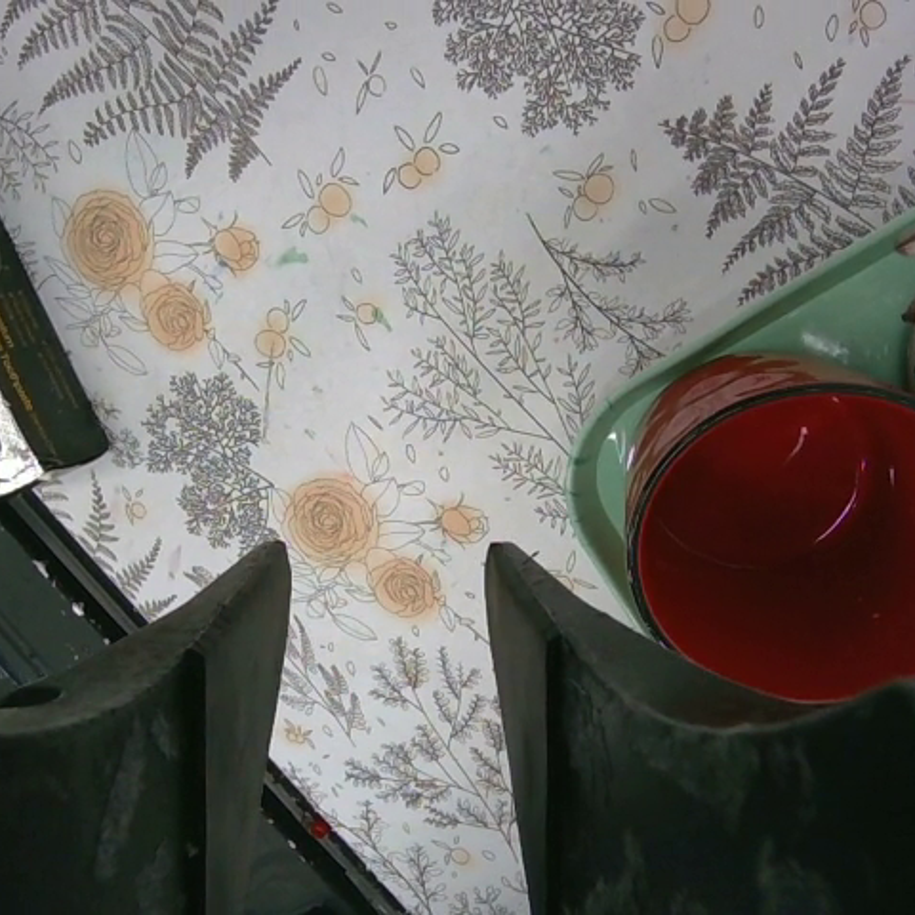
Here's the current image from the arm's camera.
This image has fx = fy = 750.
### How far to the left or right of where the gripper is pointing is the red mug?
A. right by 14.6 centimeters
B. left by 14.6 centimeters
A.

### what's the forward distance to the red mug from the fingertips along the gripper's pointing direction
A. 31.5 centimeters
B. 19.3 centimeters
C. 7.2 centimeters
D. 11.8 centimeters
C.

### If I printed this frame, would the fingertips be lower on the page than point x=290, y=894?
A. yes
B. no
B.

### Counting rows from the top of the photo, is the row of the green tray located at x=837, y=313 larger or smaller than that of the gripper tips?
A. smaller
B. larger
A.

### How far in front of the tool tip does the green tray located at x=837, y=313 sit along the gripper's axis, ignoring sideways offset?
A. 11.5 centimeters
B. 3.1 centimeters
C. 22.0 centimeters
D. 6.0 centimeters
A.

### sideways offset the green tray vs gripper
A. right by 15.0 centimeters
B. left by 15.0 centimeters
A.

